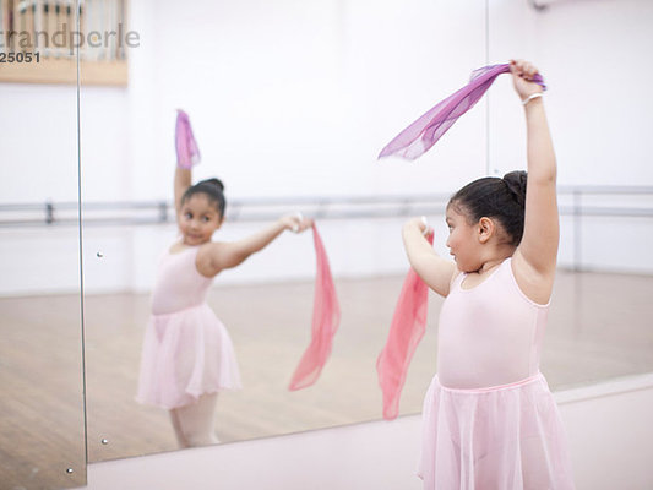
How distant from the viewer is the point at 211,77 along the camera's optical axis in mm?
4227

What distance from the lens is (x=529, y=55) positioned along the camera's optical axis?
3124 mm

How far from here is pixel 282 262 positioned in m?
4.06

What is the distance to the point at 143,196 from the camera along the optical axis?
3760 millimetres

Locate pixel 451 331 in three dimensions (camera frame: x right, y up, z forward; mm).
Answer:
(276, -191, 1938)

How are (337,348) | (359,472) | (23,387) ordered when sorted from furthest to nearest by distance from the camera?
(337,348) → (359,472) → (23,387)

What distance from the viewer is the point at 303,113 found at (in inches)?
179

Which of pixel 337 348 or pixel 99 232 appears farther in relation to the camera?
pixel 337 348

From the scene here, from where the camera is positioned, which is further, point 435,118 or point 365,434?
point 365,434

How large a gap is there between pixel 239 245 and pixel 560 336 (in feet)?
4.26

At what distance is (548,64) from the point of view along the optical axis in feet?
10.5

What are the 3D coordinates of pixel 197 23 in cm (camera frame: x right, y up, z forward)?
(-58, 100, 398)

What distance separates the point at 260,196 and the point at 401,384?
1785mm

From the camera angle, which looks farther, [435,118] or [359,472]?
[359,472]

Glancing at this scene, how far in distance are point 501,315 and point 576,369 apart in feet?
4.42

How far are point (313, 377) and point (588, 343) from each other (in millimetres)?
1056

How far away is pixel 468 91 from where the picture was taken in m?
1.99

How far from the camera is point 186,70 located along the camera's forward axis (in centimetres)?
413

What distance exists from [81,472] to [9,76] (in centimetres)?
92

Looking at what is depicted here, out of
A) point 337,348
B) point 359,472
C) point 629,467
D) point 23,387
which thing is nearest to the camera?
point 23,387

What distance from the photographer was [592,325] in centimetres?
339

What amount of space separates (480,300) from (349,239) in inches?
92.0

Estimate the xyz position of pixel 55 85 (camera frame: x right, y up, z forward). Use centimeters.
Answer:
(-63, 37, 204)
